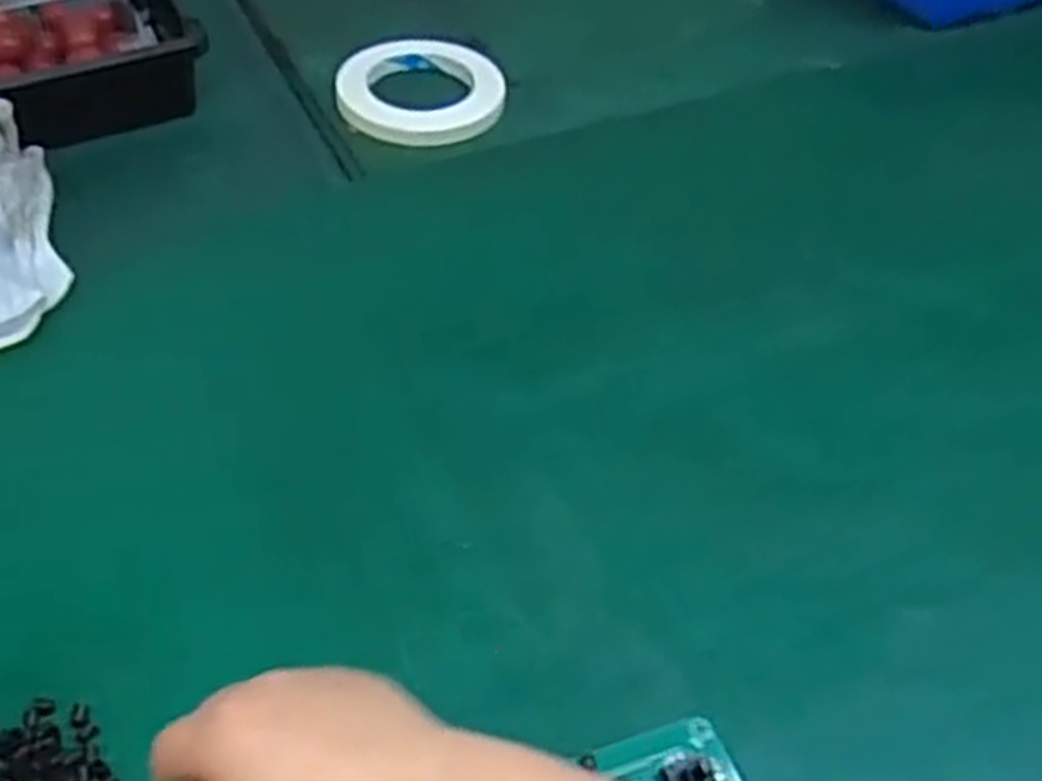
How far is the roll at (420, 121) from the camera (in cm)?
79.0
